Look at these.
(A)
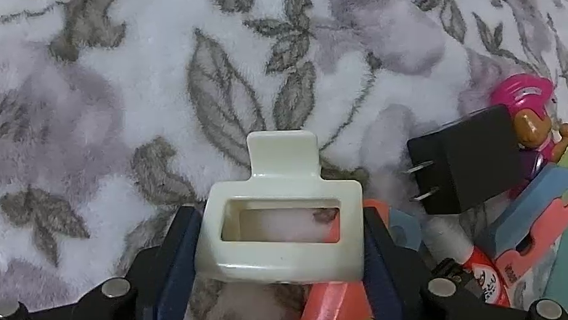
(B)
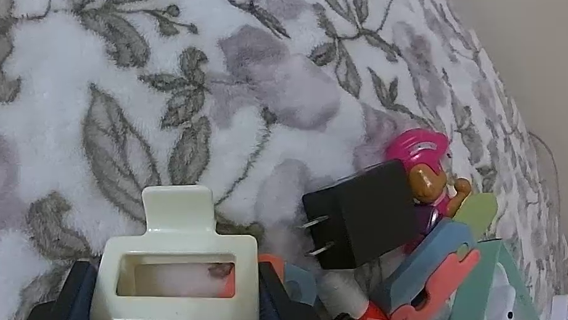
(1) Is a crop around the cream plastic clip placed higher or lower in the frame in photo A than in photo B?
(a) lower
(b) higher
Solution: b
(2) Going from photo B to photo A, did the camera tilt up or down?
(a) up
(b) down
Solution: b
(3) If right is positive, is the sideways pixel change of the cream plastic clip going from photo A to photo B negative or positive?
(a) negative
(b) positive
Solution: a
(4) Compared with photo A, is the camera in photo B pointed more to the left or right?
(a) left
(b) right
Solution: b
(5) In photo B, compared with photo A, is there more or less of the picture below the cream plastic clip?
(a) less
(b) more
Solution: a
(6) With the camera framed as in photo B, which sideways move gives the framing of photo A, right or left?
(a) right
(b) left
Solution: b
